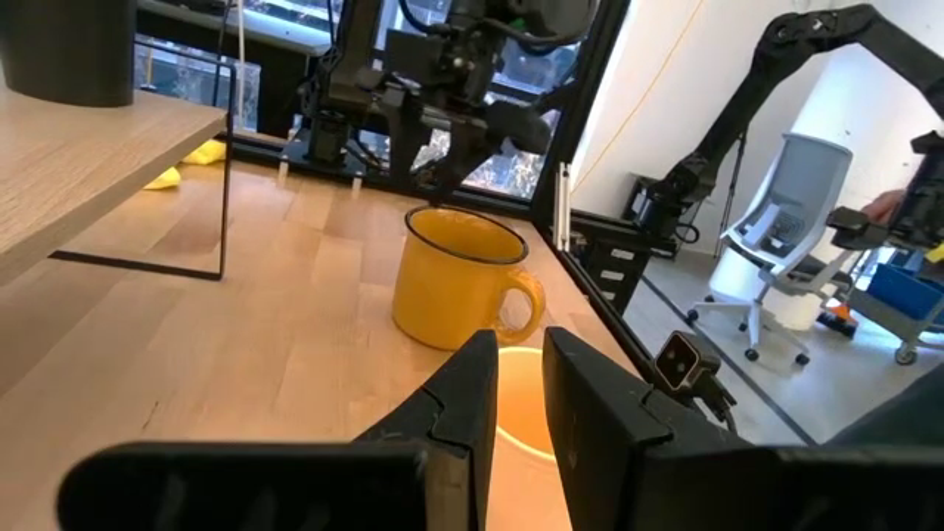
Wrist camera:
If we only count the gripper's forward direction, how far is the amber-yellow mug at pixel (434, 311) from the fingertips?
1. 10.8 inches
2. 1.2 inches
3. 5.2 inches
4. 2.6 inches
1
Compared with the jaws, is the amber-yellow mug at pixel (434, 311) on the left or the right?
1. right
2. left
2
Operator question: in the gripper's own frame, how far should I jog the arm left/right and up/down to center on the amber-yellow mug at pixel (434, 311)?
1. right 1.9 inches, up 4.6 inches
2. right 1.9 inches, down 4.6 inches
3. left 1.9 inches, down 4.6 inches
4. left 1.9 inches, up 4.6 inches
3
